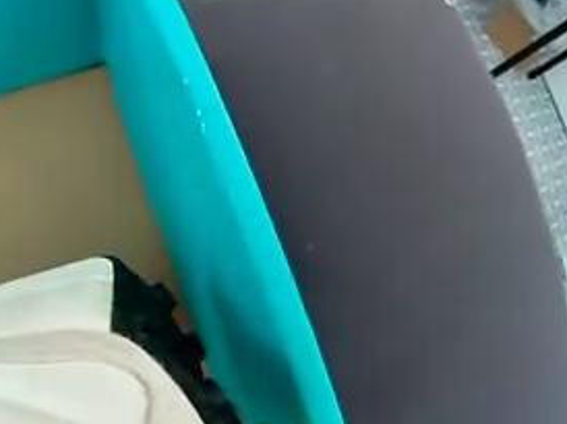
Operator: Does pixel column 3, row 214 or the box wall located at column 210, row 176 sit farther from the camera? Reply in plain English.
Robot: Between pixel column 3, row 214 and the box wall located at column 210, row 176, the greater distance from the camera belongs to pixel column 3, row 214.
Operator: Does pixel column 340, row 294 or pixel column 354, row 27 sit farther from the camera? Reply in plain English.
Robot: Between pixel column 340, row 294 and pixel column 354, row 27, the greater distance from the camera belongs to pixel column 354, row 27.
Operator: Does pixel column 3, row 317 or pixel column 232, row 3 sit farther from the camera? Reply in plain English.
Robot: Between pixel column 3, row 317 and pixel column 232, row 3, the greater distance from the camera belongs to pixel column 232, row 3.
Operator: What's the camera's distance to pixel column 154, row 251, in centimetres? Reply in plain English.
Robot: Pixel column 154, row 251 has a depth from the camera of 22.4 centimeters.
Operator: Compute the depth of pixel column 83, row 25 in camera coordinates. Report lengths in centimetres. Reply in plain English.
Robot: The z-distance from the camera to pixel column 83, row 25 is 19.2 centimeters.
